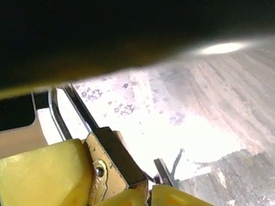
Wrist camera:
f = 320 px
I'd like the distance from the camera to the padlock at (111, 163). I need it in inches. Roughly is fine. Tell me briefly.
4 inches or so.
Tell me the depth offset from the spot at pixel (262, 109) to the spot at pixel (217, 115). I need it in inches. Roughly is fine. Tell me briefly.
It's 2 inches farther away.
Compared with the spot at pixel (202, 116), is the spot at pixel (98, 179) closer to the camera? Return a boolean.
true
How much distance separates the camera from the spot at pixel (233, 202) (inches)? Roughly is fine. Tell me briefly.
Its depth is about 7 inches.
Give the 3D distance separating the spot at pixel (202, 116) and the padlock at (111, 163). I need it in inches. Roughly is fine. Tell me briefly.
I get 5 inches.
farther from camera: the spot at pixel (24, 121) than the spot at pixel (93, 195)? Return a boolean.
true
